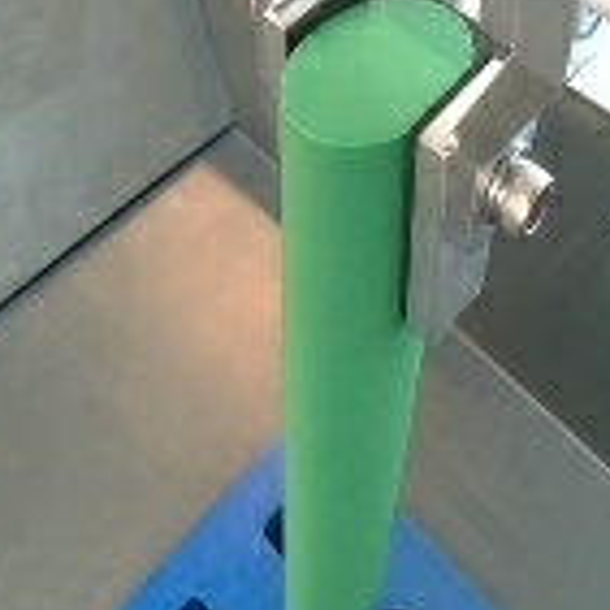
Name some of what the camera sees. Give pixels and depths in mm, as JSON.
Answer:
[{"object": "peg", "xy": [348, 348], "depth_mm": 137}]

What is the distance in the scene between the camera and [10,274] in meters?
0.506

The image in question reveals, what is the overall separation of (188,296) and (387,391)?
14.84 inches

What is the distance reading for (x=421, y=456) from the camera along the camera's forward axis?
1.434 feet

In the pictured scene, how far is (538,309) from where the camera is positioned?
44.0 cm

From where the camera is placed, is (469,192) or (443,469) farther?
(443,469)

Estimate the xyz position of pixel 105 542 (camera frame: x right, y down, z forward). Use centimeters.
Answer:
(-12.1, 10.9, 41.0)

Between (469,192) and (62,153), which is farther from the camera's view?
(62,153)

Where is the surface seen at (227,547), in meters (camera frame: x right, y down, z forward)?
(-0.041, 0.097, 0.354)

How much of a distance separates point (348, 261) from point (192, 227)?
1.419 ft

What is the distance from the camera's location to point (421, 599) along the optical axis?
0.339m

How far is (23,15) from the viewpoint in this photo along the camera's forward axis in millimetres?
503

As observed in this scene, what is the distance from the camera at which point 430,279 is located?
0.405ft

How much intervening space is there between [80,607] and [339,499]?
0.923 ft

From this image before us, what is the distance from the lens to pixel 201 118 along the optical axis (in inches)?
23.13

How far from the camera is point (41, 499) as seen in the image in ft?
1.394
